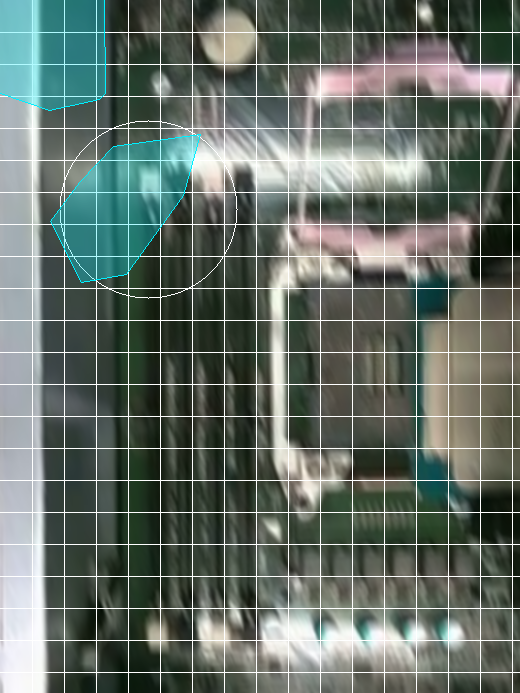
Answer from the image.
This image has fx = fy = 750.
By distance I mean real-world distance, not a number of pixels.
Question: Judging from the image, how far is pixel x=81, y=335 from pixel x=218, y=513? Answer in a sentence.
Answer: It comes to 3.4 inches.

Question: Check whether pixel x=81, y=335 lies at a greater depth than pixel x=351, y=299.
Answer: no

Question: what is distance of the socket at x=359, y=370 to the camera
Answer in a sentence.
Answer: I'd say 10.3 inches.

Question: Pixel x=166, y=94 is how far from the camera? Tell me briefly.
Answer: 10.7 inches.

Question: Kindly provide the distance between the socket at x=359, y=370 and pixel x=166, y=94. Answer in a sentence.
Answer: They're about 4.7 inches apart.

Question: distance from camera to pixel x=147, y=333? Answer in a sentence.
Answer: It's 10.2 inches away.

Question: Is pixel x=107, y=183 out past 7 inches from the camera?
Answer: yes

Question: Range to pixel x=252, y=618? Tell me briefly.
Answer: Somewhere near 9.3 inches.

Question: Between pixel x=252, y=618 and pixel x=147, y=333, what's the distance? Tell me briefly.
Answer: Approximately 4.1 inches.

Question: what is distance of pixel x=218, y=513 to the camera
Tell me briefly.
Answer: 10.0 inches.

